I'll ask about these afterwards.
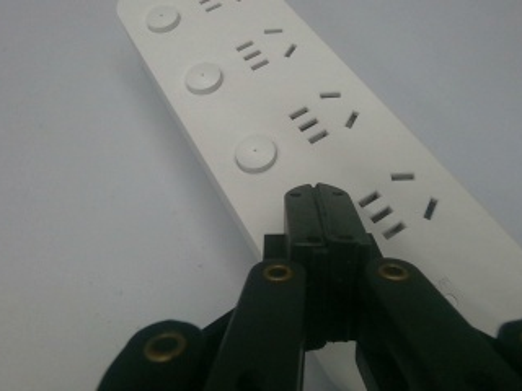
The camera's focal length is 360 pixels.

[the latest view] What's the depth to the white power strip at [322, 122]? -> 12.6 centimetres.
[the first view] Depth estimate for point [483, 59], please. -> 17.2 centimetres.
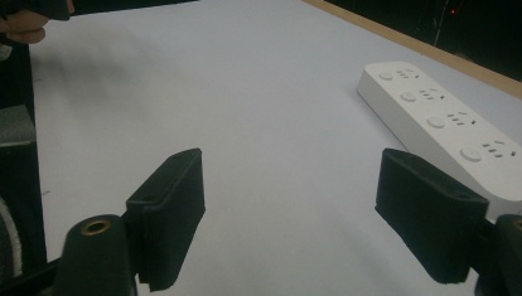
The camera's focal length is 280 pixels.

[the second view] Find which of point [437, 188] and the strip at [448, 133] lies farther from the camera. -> The strip at [448, 133].
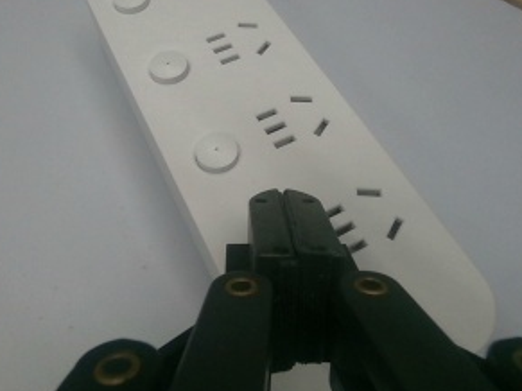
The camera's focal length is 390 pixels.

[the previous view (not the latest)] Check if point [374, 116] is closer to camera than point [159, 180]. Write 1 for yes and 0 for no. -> 0
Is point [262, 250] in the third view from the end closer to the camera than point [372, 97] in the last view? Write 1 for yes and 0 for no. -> 1
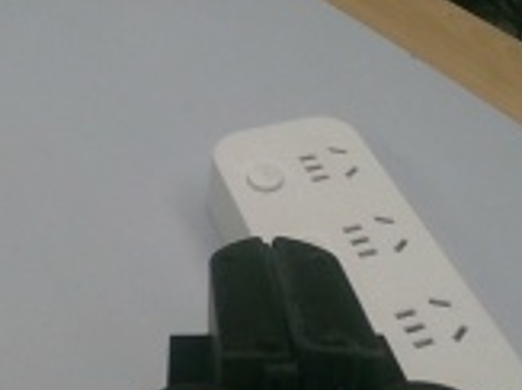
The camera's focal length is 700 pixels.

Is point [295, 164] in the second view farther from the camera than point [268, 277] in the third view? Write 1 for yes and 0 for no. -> 1
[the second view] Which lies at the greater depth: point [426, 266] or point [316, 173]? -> Point [316, 173].
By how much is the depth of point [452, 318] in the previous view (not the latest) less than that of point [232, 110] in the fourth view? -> 25.5 centimetres.
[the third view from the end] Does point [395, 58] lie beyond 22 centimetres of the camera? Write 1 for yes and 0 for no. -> 1
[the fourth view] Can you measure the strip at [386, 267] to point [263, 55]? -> 17.6 centimetres.
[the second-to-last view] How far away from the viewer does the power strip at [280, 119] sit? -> 13.4 centimetres.
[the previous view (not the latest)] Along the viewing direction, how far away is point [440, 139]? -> 17.4 centimetres.
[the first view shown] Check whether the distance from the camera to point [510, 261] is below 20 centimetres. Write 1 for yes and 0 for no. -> 1
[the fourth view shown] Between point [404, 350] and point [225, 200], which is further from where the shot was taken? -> Point [225, 200].
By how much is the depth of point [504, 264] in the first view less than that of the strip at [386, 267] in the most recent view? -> 16.0 centimetres.
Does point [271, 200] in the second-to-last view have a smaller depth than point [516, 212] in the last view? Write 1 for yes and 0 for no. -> 1
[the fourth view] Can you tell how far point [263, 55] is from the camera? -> 39.5 centimetres.
